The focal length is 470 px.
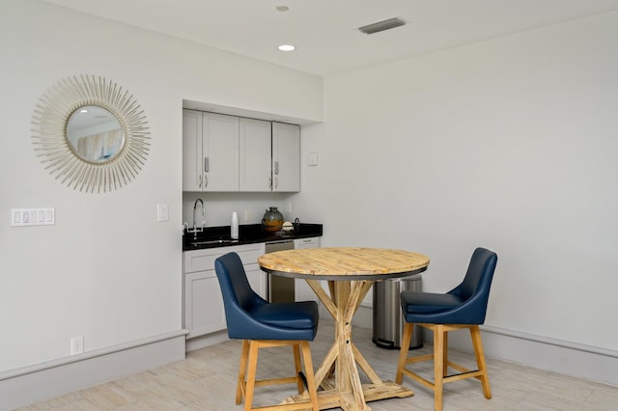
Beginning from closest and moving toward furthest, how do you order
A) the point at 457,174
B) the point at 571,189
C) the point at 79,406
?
the point at 79,406
the point at 571,189
the point at 457,174

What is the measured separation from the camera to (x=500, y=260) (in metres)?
3.75

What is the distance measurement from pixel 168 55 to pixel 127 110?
0.59m

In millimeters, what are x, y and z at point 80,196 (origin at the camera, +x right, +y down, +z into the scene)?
(-1559, -63, 3188)

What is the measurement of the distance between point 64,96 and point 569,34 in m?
3.57

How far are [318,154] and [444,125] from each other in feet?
4.87

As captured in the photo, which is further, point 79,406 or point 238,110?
point 238,110

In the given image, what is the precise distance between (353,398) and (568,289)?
182 centimetres

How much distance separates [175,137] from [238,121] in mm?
993

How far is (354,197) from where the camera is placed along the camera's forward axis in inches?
187

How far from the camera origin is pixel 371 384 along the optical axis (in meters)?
3.06

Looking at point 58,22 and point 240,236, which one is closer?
point 58,22

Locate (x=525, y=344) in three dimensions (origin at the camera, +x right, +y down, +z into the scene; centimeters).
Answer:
(167, 107, 359)

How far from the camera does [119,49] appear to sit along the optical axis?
339 cm

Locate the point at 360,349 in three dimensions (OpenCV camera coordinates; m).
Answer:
(0.44, 1.22, 3.94)

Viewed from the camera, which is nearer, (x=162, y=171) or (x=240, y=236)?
(x=162, y=171)

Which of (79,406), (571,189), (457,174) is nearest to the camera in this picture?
(79,406)

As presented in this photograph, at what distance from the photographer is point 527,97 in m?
3.62

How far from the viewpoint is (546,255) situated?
3525mm

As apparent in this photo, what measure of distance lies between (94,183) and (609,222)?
360cm

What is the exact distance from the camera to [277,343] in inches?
103

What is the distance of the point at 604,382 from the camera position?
321 centimetres

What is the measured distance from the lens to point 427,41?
3.82 m
